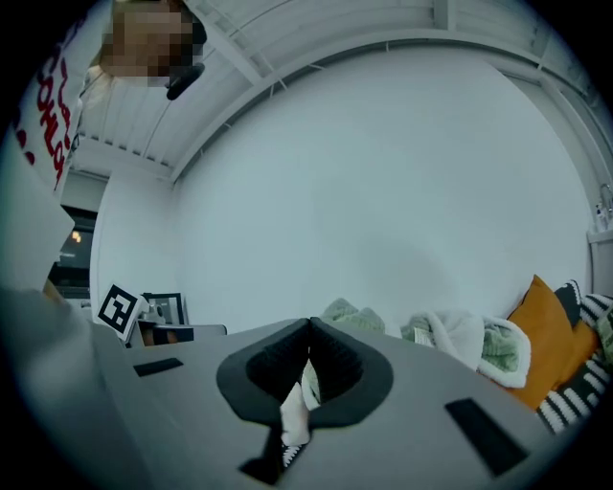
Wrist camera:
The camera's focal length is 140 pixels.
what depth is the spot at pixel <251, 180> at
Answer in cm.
Roughly 90.7cm.
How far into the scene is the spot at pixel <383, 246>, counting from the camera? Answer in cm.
Roughly 53.2cm from the viewpoint.
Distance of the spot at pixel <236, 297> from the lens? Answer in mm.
I'd estimate 849mm.
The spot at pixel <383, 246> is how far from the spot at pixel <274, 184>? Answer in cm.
Somewhere around 68.4cm.
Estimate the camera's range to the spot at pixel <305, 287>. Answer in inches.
Close to 25.8in.
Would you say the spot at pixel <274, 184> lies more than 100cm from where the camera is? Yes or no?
no
